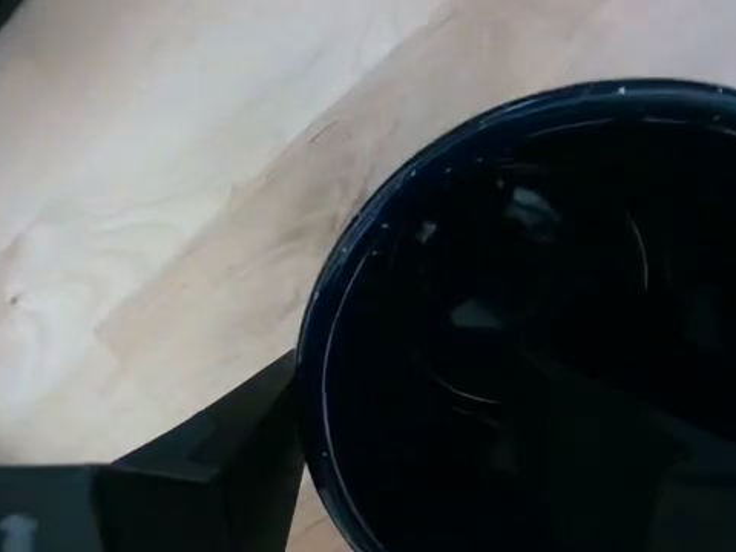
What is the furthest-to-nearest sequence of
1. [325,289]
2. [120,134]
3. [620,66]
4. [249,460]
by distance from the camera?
[120,134]
[620,66]
[325,289]
[249,460]

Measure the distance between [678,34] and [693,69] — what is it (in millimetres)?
11

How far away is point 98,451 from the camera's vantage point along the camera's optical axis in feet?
0.653

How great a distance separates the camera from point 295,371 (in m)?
0.089

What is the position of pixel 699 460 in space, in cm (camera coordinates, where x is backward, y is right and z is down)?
(-5.9, 3.9, 2.2)

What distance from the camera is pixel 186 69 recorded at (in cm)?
16.5

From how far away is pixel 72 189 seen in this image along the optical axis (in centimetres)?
17.8

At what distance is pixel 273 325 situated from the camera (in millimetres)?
180

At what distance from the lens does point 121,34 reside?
16.5cm

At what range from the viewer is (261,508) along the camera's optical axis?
69 mm

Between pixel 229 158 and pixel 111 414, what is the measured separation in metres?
0.113

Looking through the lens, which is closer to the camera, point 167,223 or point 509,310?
point 509,310

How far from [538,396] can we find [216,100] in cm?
13.8

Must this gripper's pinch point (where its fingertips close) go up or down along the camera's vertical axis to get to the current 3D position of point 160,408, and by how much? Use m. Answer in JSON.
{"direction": "down", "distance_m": 0.032}

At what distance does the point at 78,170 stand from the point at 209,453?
15.5cm

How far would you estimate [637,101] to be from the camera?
2.82 inches

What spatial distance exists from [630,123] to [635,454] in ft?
0.158

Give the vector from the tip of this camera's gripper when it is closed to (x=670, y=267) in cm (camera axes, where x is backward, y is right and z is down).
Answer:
(-2.5, 7.3, -2.2)

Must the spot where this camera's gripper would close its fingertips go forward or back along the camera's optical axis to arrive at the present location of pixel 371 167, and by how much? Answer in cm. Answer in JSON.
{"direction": "forward", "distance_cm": 5.5}

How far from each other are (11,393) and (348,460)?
0.577 ft

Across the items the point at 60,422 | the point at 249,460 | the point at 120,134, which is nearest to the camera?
the point at 249,460

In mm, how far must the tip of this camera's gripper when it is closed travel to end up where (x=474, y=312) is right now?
49

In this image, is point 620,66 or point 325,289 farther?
point 620,66

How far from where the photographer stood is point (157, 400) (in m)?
0.191

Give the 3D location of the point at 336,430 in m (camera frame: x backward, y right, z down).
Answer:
(-0.092, -0.006, 0.029)

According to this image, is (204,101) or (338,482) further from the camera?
(204,101)

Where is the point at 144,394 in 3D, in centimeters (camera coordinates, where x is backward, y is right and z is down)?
(-19.1, -8.7, 4.6)
